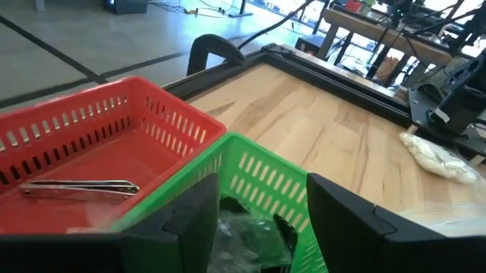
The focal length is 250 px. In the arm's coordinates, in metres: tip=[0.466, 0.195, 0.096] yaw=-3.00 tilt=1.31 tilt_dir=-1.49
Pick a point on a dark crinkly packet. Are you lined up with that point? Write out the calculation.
Dark crinkly packet: pixel (247, 236)
Where the gripper would land if lowered vertically: (235, 258)
Gap right in the image ≈ 0.008 m
Gap up in the image ≈ 0.018 m
Image right, in the arm's axes = (cos(yaw), sin(yaw)) = (cos(-3.00), sin(-3.00)) = (-0.990, -0.141)
Image up, in the arm's axes = (-sin(yaw), cos(yaw)) = (0.141, -0.990)
Move = gap right × image right + gap up × image up = 0.008 × (-0.990, -0.141) + 0.018 × (0.141, -0.990) = (-0.005, -0.019) m
Target = tip + move = (0.466, 0.195) + (-0.005, -0.019) = (0.461, 0.176) m
Distance to move = √((-0.005)² + (-0.019)²) = 0.01965 m
Lined up (within 0.02 m)? 0.01965 < 0.02, so yes
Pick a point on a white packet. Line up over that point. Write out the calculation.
White packet: pixel (433, 155)
Where the gripper would land if lowered vertically: (235, 258)
Gap right in the image ≈ 0.282 m
Gap up in the image ≈ 0.190 m
Image right, in the arm's axes = (cos(yaw), sin(yaw)) = (cos(-3.00), sin(-3.00)) = (-0.990, -0.141)
Image up, in the arm's axes = (-sin(yaw), cos(yaw)) = (0.141, -0.990)
Move = gap right × image right + gap up × image up = 0.282 × (-0.990, -0.141) + 0.190 × (0.141, -0.990) = (-0.252, -0.228) m
Target = tip + move = (0.466, 0.195) + (-0.252, -0.228) = (0.214, -0.033) m
Distance to move = √((-0.252)² + (-0.228)²) = 0.340 m
Already lined up (within 0.02 m)? 0.340 ≥ 0.02, so no
